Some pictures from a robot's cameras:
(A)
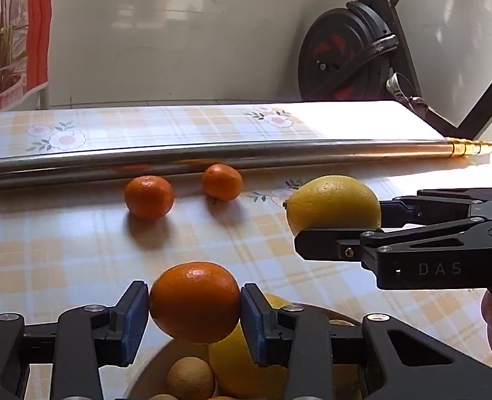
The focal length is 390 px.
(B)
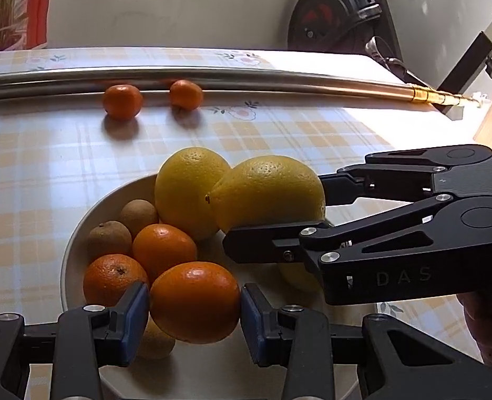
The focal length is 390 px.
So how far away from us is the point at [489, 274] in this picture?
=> about 0.4 feet
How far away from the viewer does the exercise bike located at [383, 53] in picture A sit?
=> about 3.7 feet
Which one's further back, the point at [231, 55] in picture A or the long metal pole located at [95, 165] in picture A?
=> the point at [231, 55] in picture A
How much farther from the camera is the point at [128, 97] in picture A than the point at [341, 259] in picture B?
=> 4.3 feet
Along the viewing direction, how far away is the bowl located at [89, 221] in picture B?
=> about 0.8 feet
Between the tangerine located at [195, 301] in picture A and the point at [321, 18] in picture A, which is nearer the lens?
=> the tangerine located at [195, 301] in picture A
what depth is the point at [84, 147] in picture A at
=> about 1.2 feet
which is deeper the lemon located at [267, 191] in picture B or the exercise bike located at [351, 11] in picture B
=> the exercise bike
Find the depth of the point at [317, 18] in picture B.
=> about 4.5 feet
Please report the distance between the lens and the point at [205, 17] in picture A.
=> about 4.4 feet
